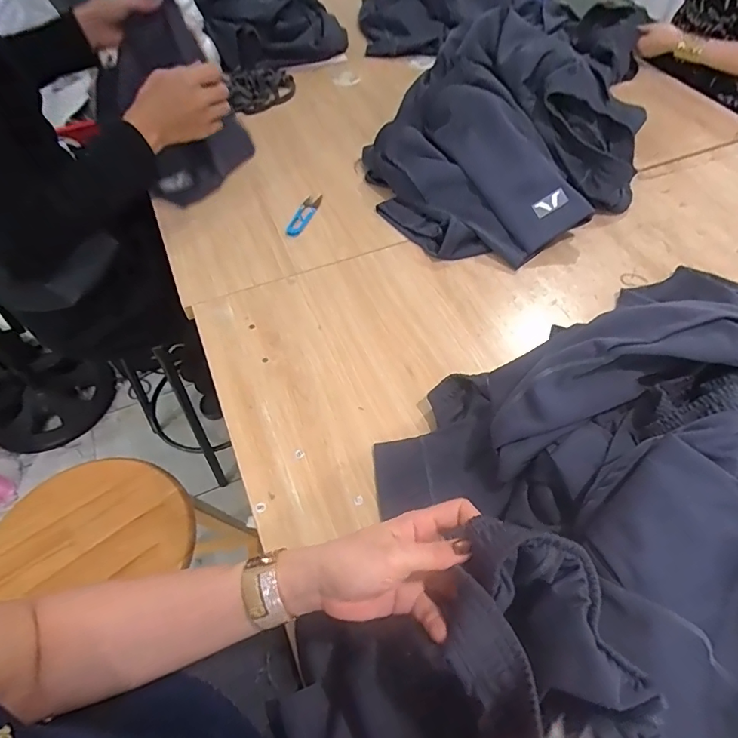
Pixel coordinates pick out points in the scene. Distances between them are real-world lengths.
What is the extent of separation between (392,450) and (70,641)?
1.122 ft

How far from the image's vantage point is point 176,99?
2.376 ft

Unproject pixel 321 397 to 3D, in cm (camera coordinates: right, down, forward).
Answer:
(-5.9, 3.7, 61.3)

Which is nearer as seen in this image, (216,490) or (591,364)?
(591,364)

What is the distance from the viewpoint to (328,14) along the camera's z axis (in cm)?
116.4

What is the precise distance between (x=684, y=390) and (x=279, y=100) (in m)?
1.014

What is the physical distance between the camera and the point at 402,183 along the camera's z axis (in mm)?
823

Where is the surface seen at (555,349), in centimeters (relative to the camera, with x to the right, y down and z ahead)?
(19.6, -1.9, 49.0)

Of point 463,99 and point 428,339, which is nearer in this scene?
point 428,339

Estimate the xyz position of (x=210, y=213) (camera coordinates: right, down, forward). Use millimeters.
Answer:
(-270, -267, 849)

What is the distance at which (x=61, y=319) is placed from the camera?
2.687 feet

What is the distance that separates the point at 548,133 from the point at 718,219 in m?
0.331

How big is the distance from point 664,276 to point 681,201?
20.7 centimetres

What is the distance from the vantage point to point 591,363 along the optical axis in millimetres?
458

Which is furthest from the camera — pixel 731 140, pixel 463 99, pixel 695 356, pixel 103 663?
pixel 731 140

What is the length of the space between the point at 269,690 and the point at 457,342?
459 millimetres

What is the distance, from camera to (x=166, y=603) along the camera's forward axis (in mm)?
328

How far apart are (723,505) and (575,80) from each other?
0.686 metres

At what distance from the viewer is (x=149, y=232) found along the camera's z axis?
0.787 metres

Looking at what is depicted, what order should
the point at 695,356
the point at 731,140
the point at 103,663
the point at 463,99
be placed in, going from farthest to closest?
the point at 731,140 > the point at 463,99 > the point at 695,356 > the point at 103,663

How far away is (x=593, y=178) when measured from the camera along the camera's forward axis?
0.787 metres

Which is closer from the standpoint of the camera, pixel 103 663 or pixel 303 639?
pixel 103 663

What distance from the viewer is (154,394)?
1.498 meters
